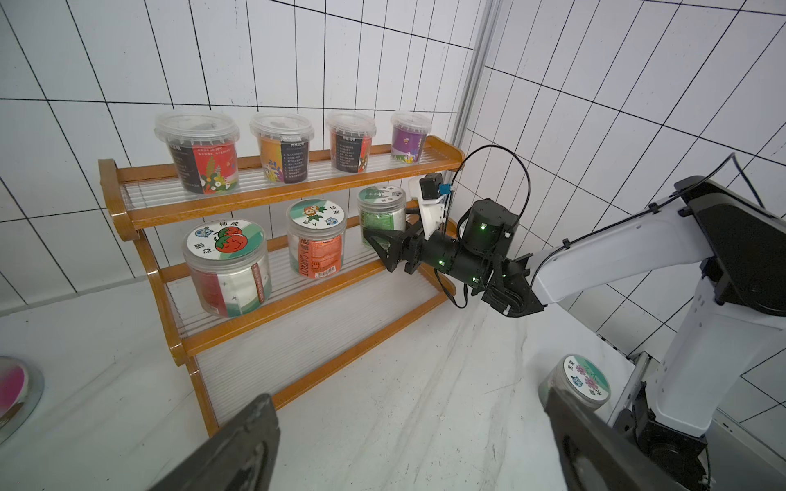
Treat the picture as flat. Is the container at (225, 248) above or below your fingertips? above
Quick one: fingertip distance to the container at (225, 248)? ~29.9cm
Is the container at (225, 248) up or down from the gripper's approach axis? down
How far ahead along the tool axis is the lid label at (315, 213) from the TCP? ~30.4cm
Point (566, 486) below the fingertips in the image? yes
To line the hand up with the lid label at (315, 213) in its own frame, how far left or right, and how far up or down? left: 12.8cm; down: 4.9cm
